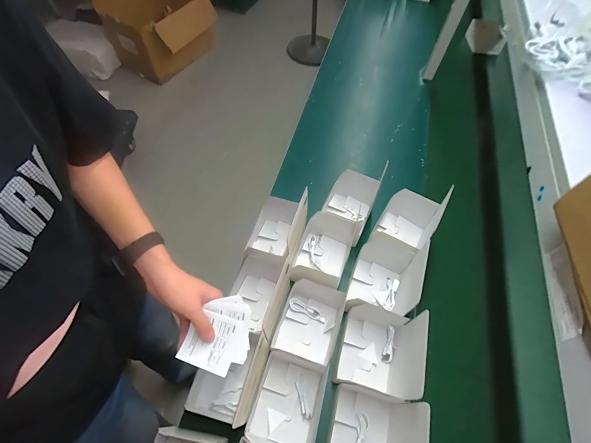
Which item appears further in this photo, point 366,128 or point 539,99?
point 366,128

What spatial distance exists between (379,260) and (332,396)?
32.1 cm

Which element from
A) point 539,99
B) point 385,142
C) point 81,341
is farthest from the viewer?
point 385,142

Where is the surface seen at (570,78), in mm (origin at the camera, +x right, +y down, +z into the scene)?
(373, -195, 409)

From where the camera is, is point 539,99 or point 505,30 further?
point 505,30

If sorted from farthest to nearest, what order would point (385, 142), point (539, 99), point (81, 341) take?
point (385, 142) → point (539, 99) → point (81, 341)

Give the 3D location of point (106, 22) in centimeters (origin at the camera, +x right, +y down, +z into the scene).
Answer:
(-137.6, -144.9, 219.6)

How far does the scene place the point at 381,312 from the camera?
2.071 feet

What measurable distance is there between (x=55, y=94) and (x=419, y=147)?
3.053 ft

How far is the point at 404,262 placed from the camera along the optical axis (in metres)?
0.694

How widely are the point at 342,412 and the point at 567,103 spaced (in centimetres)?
66.1

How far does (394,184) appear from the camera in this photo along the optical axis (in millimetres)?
987

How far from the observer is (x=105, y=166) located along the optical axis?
0.445 m

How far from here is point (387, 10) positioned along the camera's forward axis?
1.680 meters

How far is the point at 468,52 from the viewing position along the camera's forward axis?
1358 millimetres

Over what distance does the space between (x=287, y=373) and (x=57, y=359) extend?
0.397 metres

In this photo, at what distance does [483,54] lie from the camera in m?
1.275

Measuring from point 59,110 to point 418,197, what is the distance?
2.332 feet

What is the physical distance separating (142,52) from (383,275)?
8.218 feet

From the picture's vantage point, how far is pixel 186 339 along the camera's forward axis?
0.462 meters

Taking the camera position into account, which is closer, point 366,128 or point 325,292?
point 325,292

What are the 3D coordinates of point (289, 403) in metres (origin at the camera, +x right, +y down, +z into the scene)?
(-0.012, 0.365, 0.605)

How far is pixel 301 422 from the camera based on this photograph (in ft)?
1.955
